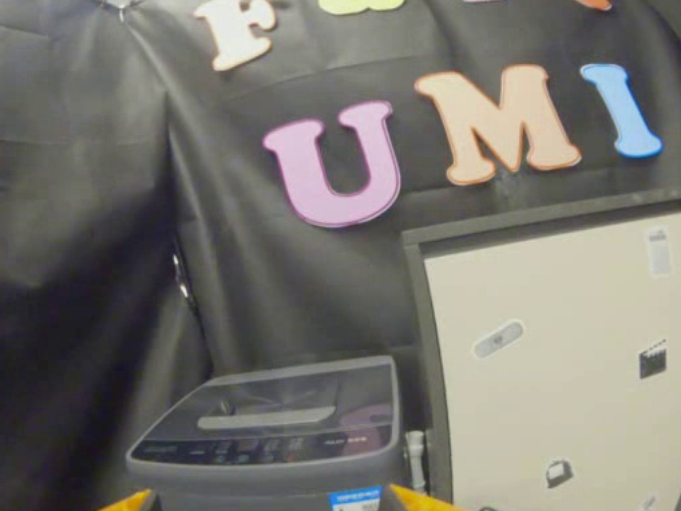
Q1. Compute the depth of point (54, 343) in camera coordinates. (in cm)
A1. 51 cm

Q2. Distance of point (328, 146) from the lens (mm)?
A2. 852 mm

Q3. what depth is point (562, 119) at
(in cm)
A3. 81 cm

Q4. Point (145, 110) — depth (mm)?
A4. 850 mm

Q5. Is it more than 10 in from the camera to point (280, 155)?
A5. yes

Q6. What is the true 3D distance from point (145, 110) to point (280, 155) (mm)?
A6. 329 mm

